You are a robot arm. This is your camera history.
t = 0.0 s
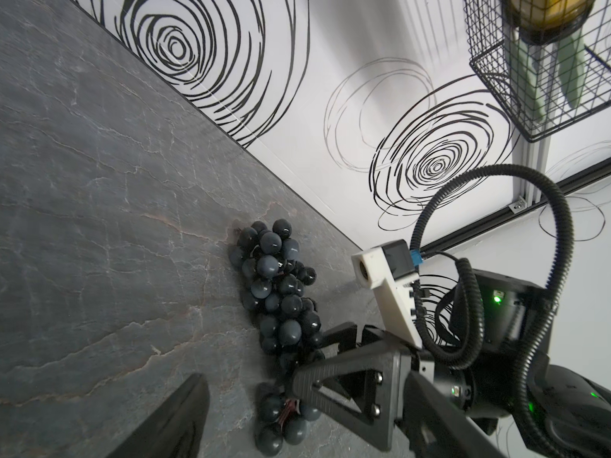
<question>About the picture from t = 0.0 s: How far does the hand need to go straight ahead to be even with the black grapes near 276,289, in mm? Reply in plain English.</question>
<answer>Depth-wise, along the approach, the black grapes near 276,289 lies in front of the fingers by 135 millimeters.</answer>
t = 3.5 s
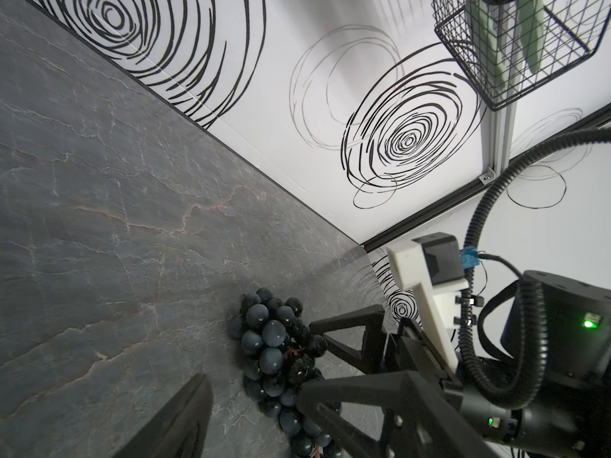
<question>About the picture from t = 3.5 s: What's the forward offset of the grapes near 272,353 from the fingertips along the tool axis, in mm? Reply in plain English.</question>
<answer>Along the gripper's pointing direction, the grapes near 272,353 lies ahead of the fingertips by 80 millimeters.</answer>
